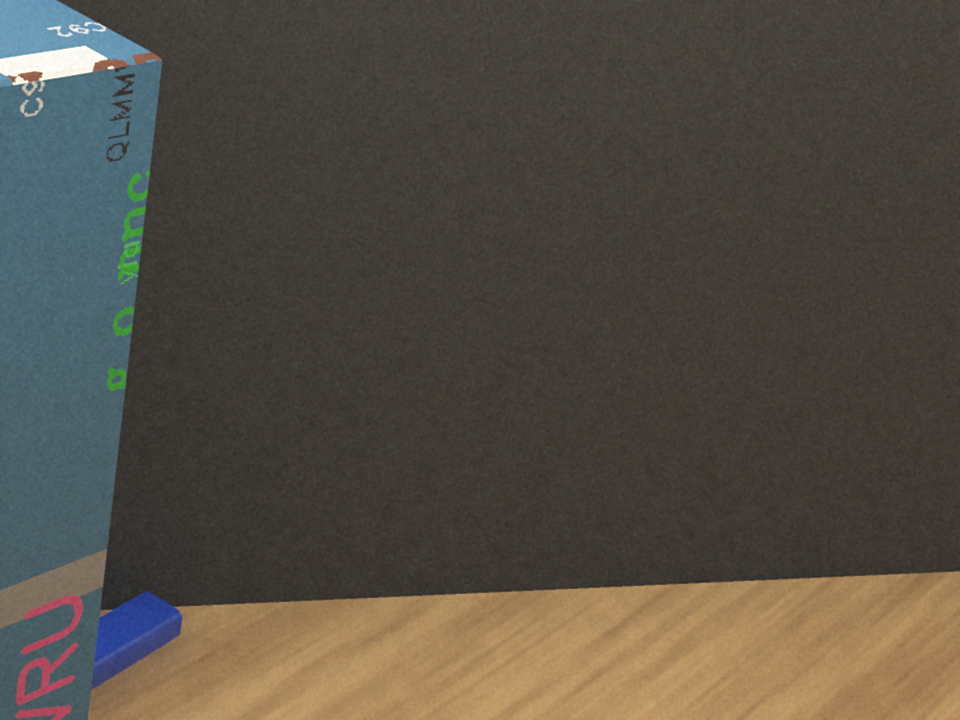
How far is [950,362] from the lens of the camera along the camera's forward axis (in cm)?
52.8

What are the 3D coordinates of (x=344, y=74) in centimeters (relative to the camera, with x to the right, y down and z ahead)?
(-3.0, -6.4, 42.6)

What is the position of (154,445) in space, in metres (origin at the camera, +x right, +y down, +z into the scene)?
(-0.078, 0.021, 0.459)

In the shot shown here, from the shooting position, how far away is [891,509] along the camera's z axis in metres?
0.549

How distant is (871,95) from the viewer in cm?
47.5

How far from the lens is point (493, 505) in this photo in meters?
0.502

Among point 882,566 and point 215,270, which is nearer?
point 215,270

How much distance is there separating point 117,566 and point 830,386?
195 millimetres

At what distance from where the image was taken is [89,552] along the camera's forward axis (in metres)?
0.371

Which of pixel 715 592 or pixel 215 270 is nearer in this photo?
pixel 215 270

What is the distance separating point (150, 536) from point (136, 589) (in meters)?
0.016

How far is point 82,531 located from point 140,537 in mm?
105

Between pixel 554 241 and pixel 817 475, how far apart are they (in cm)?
11.8

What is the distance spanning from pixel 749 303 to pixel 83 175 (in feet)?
0.718

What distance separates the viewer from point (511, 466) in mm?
497

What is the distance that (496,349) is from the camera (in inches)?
18.78

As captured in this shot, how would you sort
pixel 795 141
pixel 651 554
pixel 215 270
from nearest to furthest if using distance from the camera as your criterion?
pixel 215 270 < pixel 795 141 < pixel 651 554

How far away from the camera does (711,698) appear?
19.41 inches

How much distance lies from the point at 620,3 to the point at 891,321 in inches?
5.10

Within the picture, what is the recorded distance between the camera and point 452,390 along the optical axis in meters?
0.479

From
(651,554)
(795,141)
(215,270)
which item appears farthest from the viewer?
(651,554)

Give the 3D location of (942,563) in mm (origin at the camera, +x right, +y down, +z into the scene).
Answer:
(137, 60, 567)

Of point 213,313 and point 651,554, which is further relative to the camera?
point 651,554
